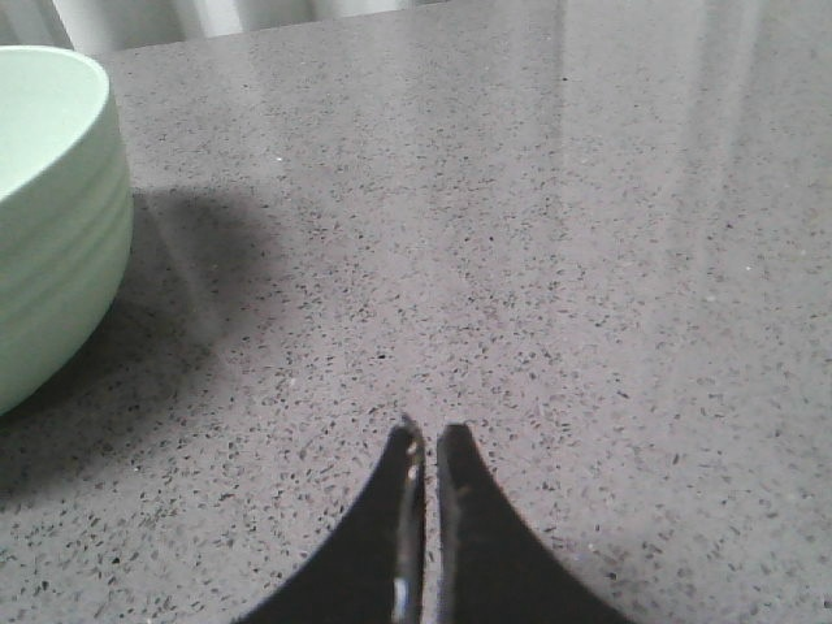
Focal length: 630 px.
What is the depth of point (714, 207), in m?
0.299
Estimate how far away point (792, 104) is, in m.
0.363
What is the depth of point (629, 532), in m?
0.186
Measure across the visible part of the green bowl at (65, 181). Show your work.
Actual span ≈ 12.6 cm
Edge pixels: (66, 51), (66, 362)
Span in the image = 362 - 51 = 311 px
